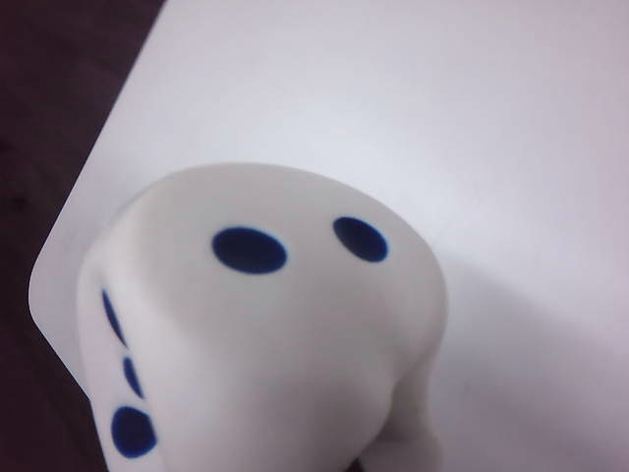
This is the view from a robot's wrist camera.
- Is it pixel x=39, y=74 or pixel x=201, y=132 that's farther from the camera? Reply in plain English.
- My answer is pixel x=39, y=74.
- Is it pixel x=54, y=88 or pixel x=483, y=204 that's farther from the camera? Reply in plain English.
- My answer is pixel x=54, y=88.
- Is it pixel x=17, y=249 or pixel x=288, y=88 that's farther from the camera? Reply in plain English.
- My answer is pixel x=17, y=249.
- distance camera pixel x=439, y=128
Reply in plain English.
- Maybe 10.4 in.
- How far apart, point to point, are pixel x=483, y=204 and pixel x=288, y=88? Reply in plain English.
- About 6.6 in, straight-line.
